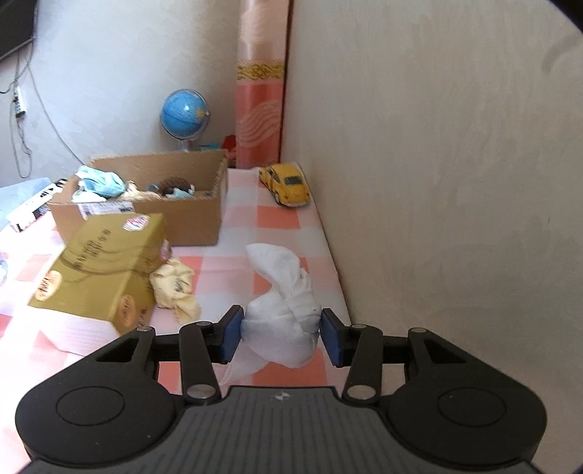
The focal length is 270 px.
Could you tell me the width of the yellow toy car? Measure in mm. Number only.
Answer: 51
I'd like the distance from the camera to the box at pixel (96, 293). Measure in mm. Number only.
Answer: 158
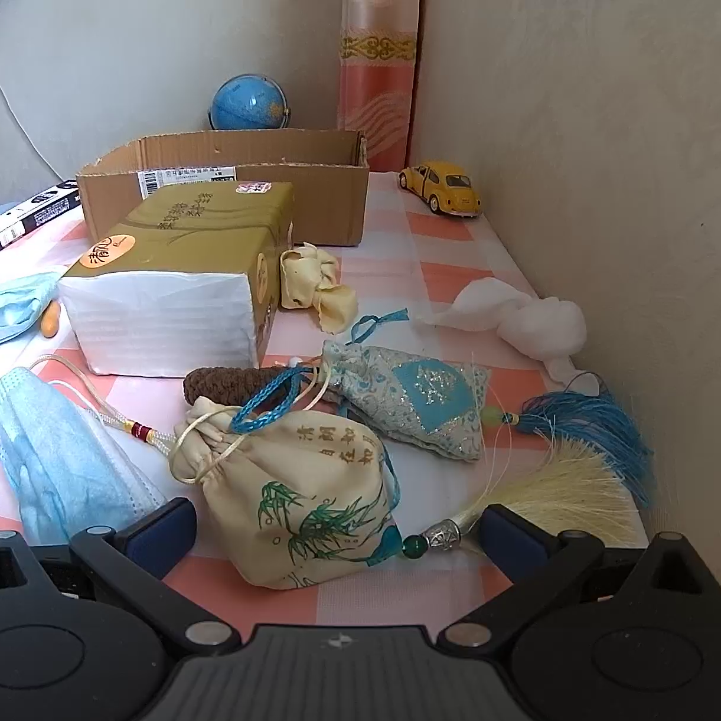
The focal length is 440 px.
Could you tell me the width of the blue-green brocade sachet? Measure in mm. Number only.
Answer: 36
I'd like the distance from the camera to the brown cardboard box at pixel (336, 211). Measure in mm. Number only.
Answer: 291
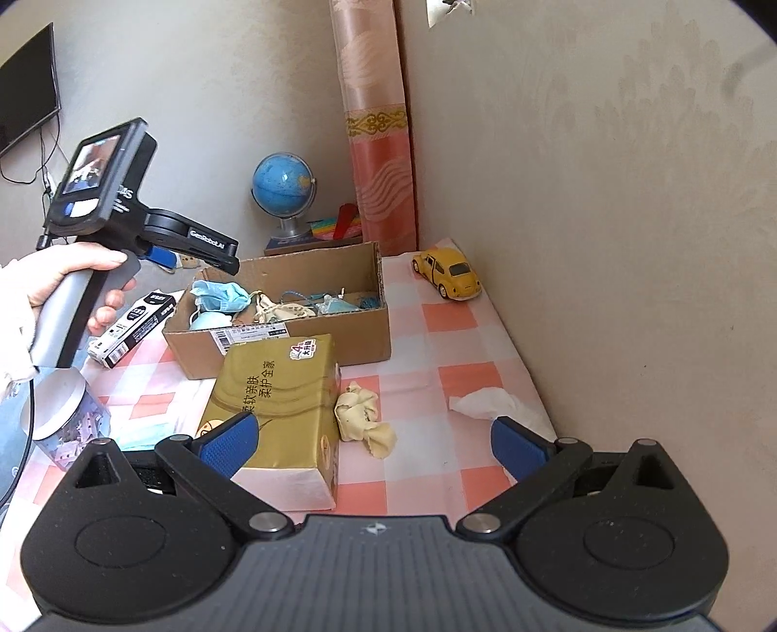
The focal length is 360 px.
I'd like the distance from the camera to the yellow cloth at pixel (357, 404). Measure in mm. Number only.
Answer: 278
